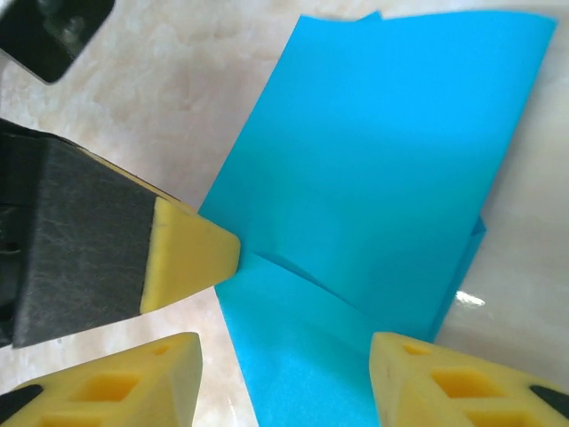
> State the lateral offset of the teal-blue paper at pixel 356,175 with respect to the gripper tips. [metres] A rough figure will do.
0.03 right
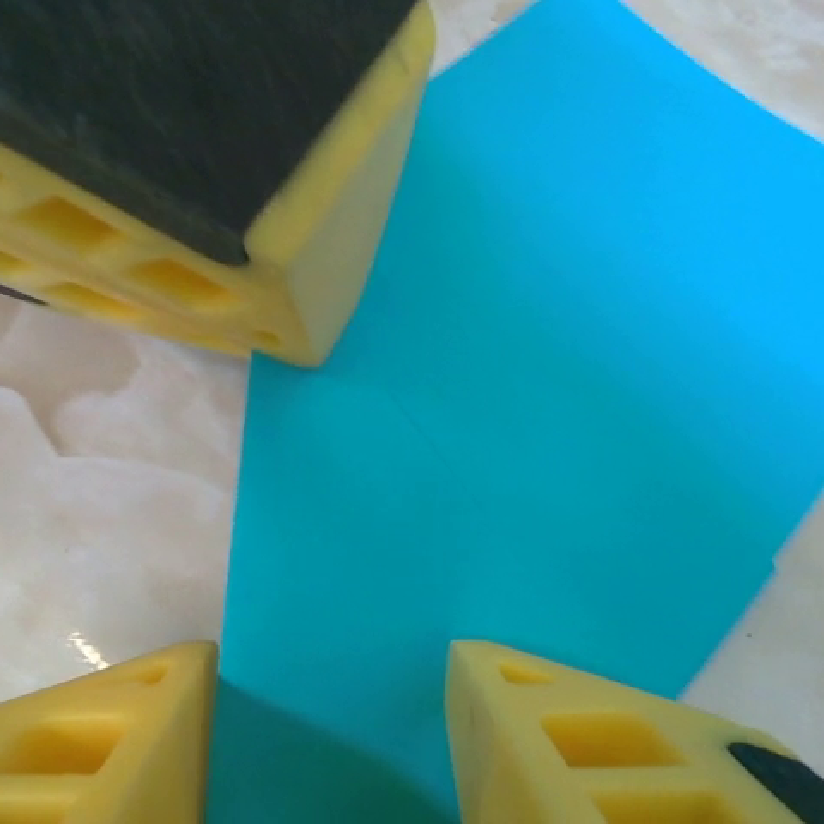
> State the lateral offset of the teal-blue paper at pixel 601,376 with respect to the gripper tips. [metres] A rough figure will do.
0.05 right
